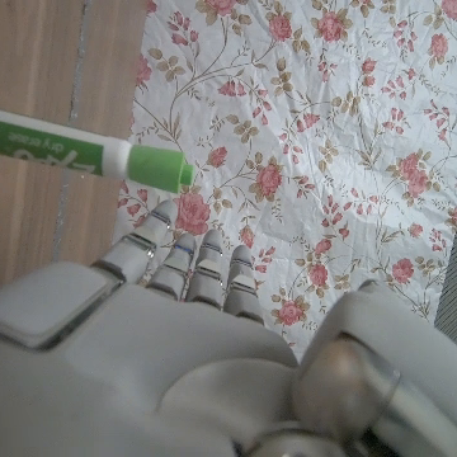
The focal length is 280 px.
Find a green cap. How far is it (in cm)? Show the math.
Position in the image: (159, 169)
Endpoints: (129, 162), (192, 175)
Size in the image = sqrt((192 - 129)^2 + (175 - 162)^2) = 64 px
Real size: about 2.8 cm
Distance from the camera = focal length * real size / size in the image = 280 * 2.8 / 64 = 12.2 cm
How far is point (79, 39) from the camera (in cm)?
26.3
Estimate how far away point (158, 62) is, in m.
0.534
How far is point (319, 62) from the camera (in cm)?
59.8
